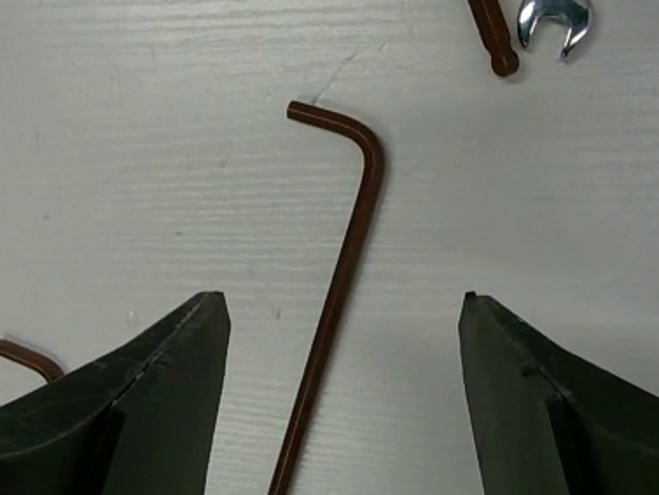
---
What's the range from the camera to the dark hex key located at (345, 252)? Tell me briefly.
Close to 21.0 cm.
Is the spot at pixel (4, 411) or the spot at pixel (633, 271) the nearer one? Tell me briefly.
The spot at pixel (4, 411), I think.
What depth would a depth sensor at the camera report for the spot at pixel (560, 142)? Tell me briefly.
It's 19.4 cm away.
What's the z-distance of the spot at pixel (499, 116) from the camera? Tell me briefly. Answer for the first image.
19.7 cm from the camera.
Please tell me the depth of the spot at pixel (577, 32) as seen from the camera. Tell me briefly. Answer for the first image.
About 18.7 cm.
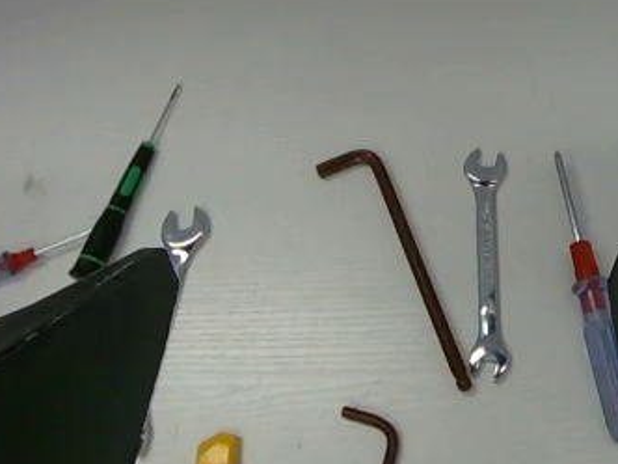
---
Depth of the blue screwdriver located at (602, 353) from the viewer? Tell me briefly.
It's roughly 35.9 cm from the lens.
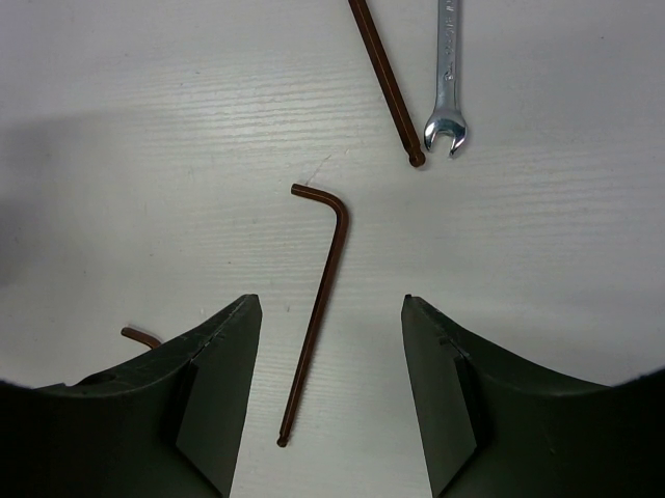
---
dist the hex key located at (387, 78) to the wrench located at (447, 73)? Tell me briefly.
Straight line: 2.9 cm.
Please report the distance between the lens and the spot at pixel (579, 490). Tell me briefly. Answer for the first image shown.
Its depth is about 7.1 cm.
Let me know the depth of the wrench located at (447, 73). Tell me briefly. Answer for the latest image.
It's 19.4 cm away.
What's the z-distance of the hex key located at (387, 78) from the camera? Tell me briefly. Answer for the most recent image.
About 19.7 cm.
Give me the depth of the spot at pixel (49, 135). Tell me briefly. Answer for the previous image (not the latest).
About 52.3 cm from the camera.
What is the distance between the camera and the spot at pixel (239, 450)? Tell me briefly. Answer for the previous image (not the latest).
The depth is 40.7 cm.
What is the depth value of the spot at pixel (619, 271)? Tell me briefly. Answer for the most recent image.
The depth is 18.4 cm.
